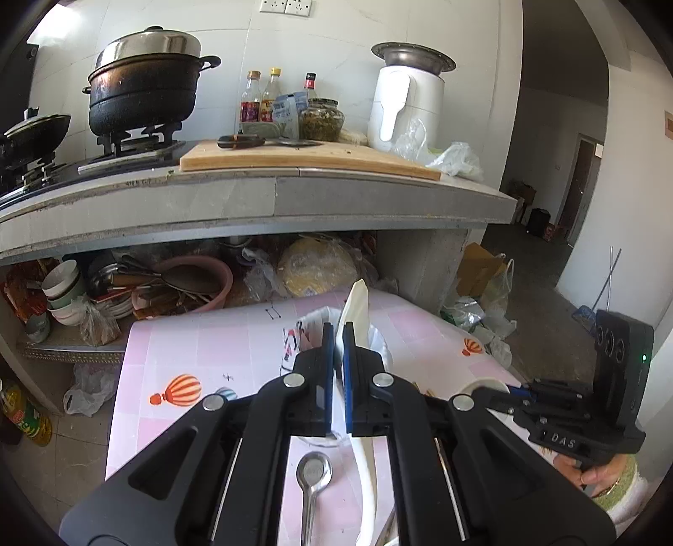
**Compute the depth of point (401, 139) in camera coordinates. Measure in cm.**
Point (401, 139) sits about 56.6 centimeters away.

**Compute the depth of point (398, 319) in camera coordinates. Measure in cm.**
Point (398, 319) sits about 56.4 centimeters away.

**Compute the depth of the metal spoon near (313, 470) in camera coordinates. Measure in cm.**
The metal spoon near (313, 470) sits about 25.1 centimeters away.

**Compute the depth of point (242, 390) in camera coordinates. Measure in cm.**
Point (242, 390) sits about 35.6 centimeters away.

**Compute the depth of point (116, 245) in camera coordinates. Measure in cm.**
Point (116, 245) sits about 31.2 centimeters away.

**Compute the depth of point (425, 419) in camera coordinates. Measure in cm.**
Point (425, 419) sits about 6.1 centimeters away.

